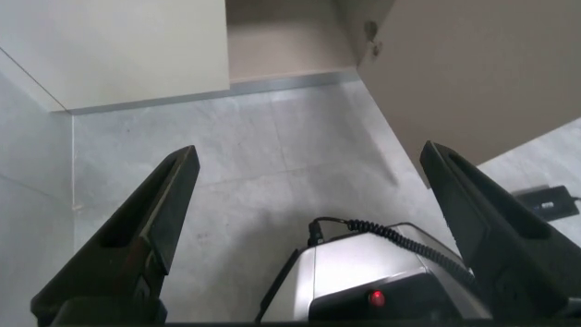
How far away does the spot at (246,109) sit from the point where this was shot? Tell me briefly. Its depth is about 88.5 centimetres.
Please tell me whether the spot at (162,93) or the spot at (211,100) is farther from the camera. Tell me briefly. The spot at (211,100), it's more distant.
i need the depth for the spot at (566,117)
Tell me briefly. I'd estimate 43.6 centimetres.
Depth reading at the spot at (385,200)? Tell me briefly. It's about 88.3 centimetres away.
